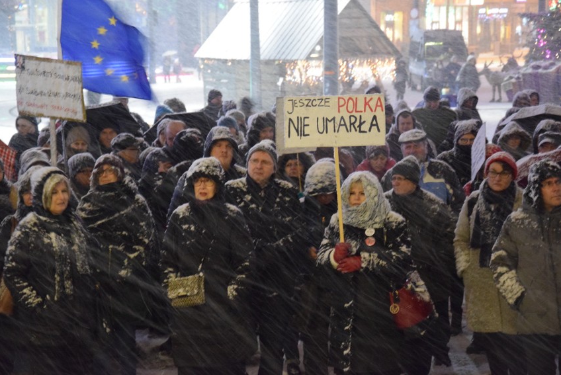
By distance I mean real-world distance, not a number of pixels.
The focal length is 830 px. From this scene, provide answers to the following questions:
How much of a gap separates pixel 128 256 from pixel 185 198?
2.20 feet

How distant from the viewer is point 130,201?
19.2ft

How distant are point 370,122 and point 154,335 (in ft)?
9.97

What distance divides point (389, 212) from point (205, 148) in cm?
225

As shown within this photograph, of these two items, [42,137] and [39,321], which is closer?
[39,321]

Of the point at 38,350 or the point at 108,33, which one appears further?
the point at 108,33

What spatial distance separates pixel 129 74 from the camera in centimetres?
829

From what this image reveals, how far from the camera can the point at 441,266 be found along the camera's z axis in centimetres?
638

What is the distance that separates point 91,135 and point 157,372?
10.7 feet

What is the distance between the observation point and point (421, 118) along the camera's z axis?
12197 mm

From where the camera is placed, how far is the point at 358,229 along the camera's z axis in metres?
5.23

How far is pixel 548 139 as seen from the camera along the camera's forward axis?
25.8 feet

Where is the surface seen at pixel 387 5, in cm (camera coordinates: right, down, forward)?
(779, -1326, 6063)

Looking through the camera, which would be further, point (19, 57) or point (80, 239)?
point (19, 57)

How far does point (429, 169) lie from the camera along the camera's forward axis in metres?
7.35

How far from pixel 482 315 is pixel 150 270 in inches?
92.1

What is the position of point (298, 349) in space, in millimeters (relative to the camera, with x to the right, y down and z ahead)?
(133, 1230, 6313)

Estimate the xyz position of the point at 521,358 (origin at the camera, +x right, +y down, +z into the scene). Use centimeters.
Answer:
(160, 114, 552)

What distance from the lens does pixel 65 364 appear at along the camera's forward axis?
516 centimetres

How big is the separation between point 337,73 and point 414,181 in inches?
364

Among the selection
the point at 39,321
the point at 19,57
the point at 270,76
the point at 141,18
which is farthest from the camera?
the point at 141,18

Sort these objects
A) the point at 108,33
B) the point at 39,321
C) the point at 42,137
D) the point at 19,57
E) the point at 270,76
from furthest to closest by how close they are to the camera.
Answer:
the point at 270,76
the point at 42,137
the point at 108,33
the point at 19,57
the point at 39,321

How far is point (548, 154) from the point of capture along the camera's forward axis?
7.17 meters
